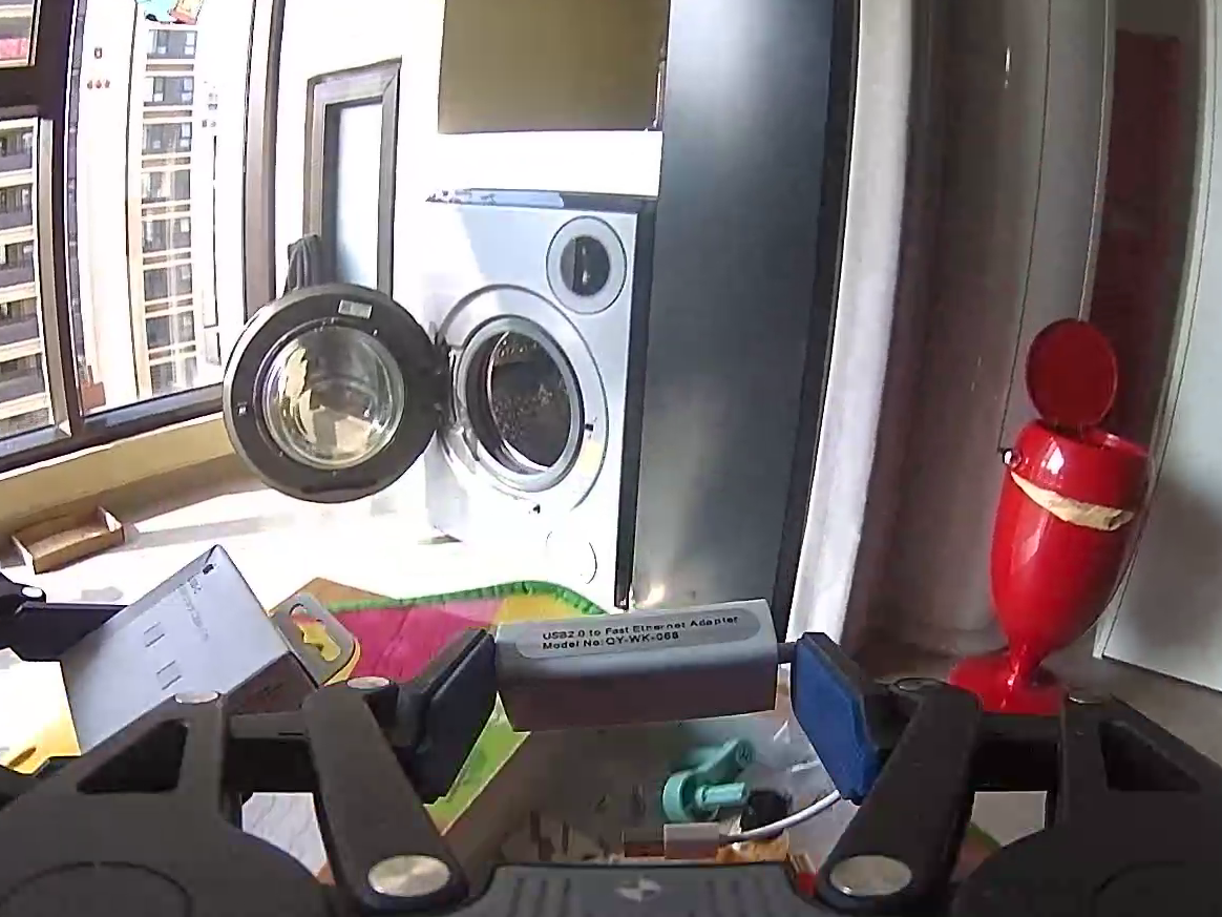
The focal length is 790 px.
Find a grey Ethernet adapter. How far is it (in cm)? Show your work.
Pixel: (637, 662)
Edge pixels: (635, 610), (646, 724)
Span in pixels = √((646 − 635)² + (724 − 610)²) = 115 px
Real span ≈ 2.1 cm
Depth = focal length × real span / span in pixels = 790 × 2.1 / 115 = 14.4 cm
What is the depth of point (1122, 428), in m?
1.381
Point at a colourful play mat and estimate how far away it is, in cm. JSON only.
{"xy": [422, 625], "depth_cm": 56.6}
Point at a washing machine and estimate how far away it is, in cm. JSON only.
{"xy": [517, 404], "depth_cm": 177.9}
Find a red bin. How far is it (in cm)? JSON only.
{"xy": [1062, 509], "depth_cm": 105.6}
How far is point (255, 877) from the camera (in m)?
0.051
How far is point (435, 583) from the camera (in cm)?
166.7
